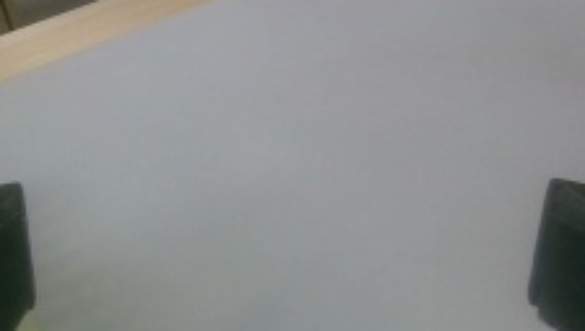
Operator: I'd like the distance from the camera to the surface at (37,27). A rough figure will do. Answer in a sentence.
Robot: It's about 46 centimetres away.
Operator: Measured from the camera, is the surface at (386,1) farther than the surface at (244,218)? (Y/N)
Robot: Y
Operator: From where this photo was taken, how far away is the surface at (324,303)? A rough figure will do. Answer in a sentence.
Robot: It's about 26 centimetres away.
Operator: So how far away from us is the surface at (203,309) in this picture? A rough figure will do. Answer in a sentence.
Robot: Its depth is about 25 centimetres.
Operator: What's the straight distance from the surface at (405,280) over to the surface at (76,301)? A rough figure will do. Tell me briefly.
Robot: Roughly 15 centimetres.
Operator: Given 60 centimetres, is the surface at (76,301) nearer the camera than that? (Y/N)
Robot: Y
